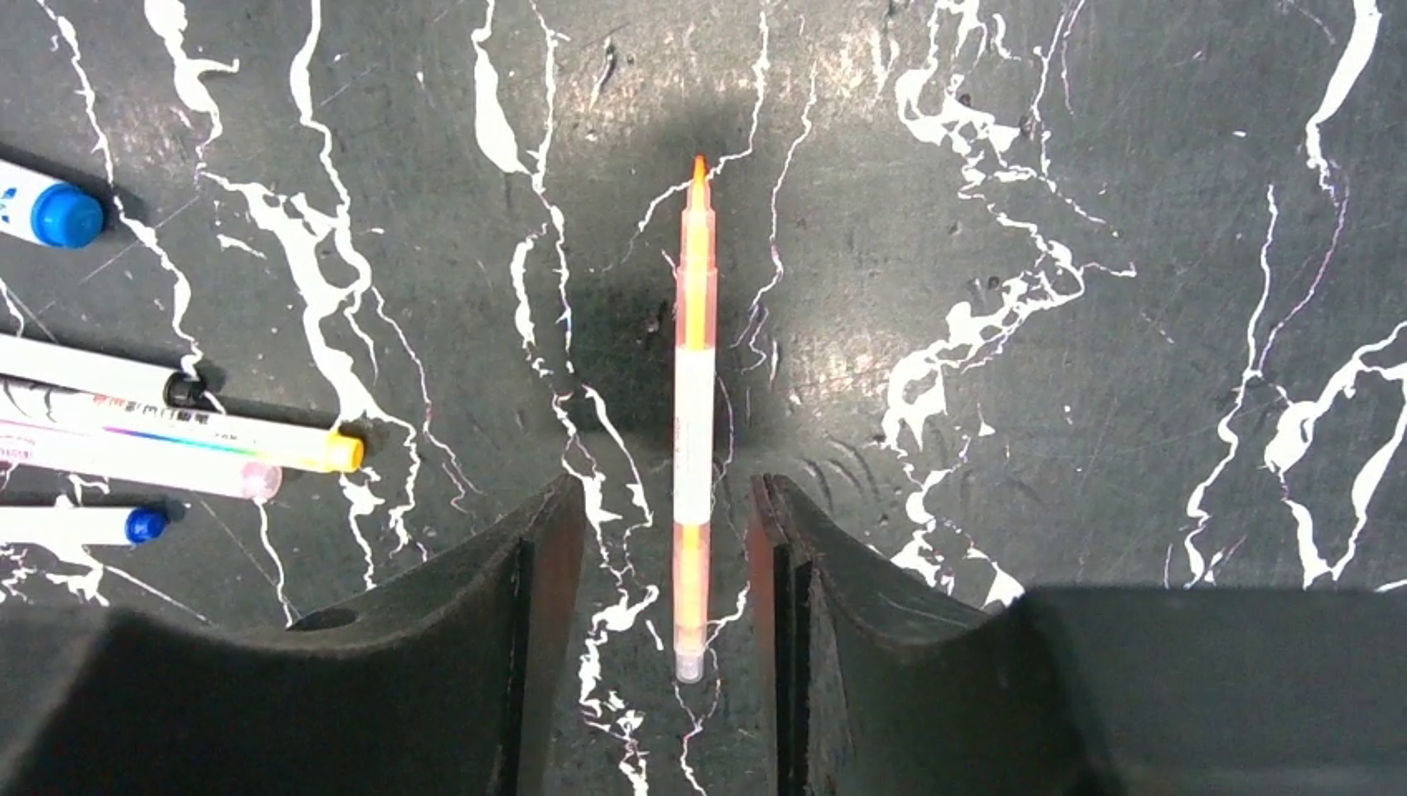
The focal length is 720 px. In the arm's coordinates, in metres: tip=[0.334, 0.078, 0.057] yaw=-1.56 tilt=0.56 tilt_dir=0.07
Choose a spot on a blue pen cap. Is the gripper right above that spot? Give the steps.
Blue pen cap: pixel (65, 223)
Where the gripper would land: (674, 423)
Error right in the image ≈ -0.138 m
Error up in the image ≈ 0.051 m
Image right, in the arm's axes = (cos(yaw), sin(yaw)) = (cos(-1.56), sin(-1.56)) = (0.011, -1.000)
Image up, in the arm's axes = (-sin(yaw), cos(yaw)) = (1.000, 0.011)
Move = error right · image right + error up · image up = -0.138 · (0.011, -1.000) + 0.051 · (1.000, 0.011) = (0.049, 0.139) m
Goal = tip + move = (0.334, 0.078) + (0.049, 0.139) = (0.383, 0.217) m
Length of the move = √(0.049² + 0.139²) = 0.147 m
Lined up (within 0.02 m)? 0.147 ≥ 0.02, so no
